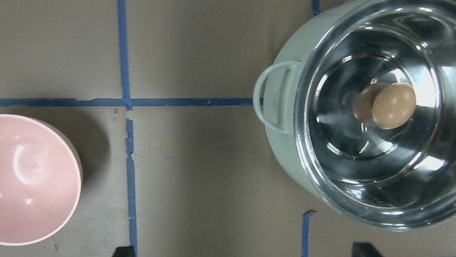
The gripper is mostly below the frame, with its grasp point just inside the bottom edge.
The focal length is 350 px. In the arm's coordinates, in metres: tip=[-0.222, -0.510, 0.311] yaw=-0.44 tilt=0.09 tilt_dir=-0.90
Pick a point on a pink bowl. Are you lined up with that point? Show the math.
Pink bowl: at (24, 166)
Spot straight below the gripper: (204, 137)
Gap right in the picture ≈ -0.228 m
Gap up in the picture ≈ -0.029 m
Picture right, in the arm's axes = (cos(yaw), sin(yaw)) = (cos(-0.44), sin(-0.44)) = (0.905, -0.426)
Picture up, in the arm's axes = (-sin(yaw), cos(yaw)) = (0.426, 0.905)
Move = gap right × picture right + gap up × picture up = -0.228 × (0.905, -0.426) + (-0.029) × (0.426, 0.905) = (-0.219, 0.071) m
Goal = tip + move = (-0.222, -0.510) + (-0.219, 0.071) = (-0.441, -0.439) m
Distance to move = √((-0.219)² + 0.071²) = 0.230 m
Lined up (within 0.02 m)? 0.230 ≥ 0.02, so no
